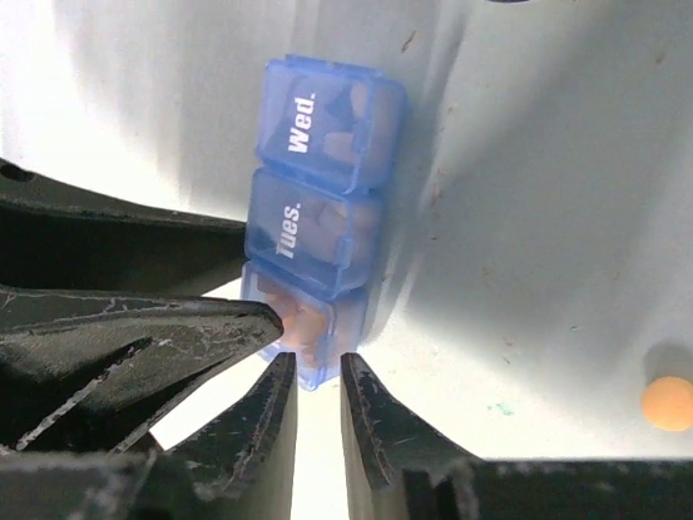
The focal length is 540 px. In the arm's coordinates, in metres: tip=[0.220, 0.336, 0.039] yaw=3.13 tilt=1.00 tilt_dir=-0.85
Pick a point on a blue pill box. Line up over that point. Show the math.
Blue pill box: pixel (332, 105)
Going straight down, the gripper lands at: (321, 363)
Gap right in the picture ≈ 0.003 m
Gap up in the picture ≈ 0.068 m
Picture right, in the arm's axes = (cos(yaw), sin(yaw)) = (cos(3.13), sin(3.13)) = (-1.000, 0.012)
Picture up, in the arm's axes = (-sin(yaw), cos(yaw)) = (-0.012, -1.000)
Move = gap right × picture right + gap up × picture up = 0.003 × (-1.000, 0.012) + 0.068 × (-0.012, -1.000) = (-0.004, -0.068) m
New position = tip + move = (0.220, 0.336) + (-0.004, -0.068) = (0.216, 0.268) m
Length of the move = √((-0.004)² + (-0.068)²) = 0.068 m
Lined up already (within 0.02 m)? 0.068 ≥ 0.02, so no
